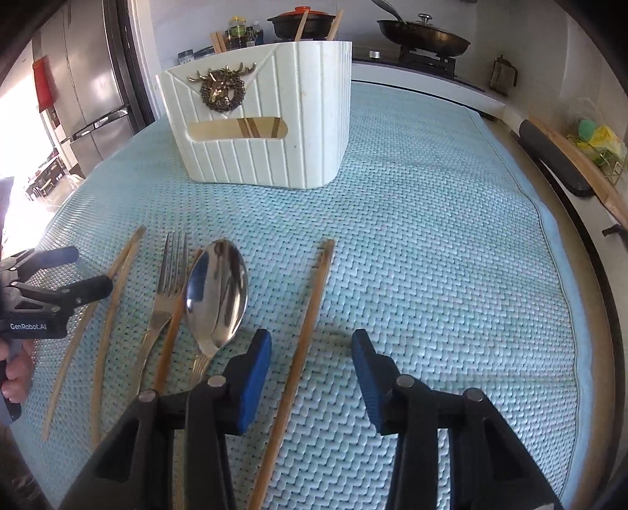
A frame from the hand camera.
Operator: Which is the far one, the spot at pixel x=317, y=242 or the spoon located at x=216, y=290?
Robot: the spot at pixel x=317, y=242
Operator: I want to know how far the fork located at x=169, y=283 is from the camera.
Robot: roughly 5.8 inches
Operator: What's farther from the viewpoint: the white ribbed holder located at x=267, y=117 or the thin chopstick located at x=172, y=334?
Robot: the white ribbed holder
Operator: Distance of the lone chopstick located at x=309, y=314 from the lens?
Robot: roughly 5.3 inches
